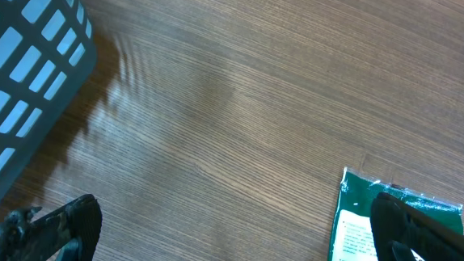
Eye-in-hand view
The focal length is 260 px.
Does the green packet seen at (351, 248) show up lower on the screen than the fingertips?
Yes.
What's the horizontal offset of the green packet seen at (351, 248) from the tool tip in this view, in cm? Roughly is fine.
11 centimetres to the right.
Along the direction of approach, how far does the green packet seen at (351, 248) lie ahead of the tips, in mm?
Around 102 millimetres.
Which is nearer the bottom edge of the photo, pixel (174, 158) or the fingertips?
The fingertips.
